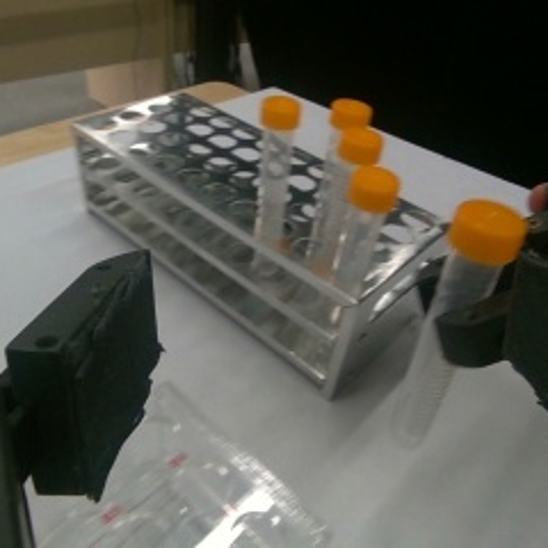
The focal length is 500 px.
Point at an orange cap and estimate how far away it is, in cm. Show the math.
Position in the image: (487, 231)
Endpoints: (453, 219), (521, 245)
Apparent size = √((521 − 453)² + (245 − 219)²) = 73 px
True size ≈ 2.1 cm
Distance from the camera = focal length × true size ÷ apparent size = 500 × 2.1 ÷ 73 = 14.4 cm
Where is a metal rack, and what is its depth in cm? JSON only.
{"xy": [167, 154], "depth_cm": 31.9}
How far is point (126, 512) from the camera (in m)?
0.147
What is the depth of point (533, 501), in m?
0.235
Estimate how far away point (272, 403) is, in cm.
26.6
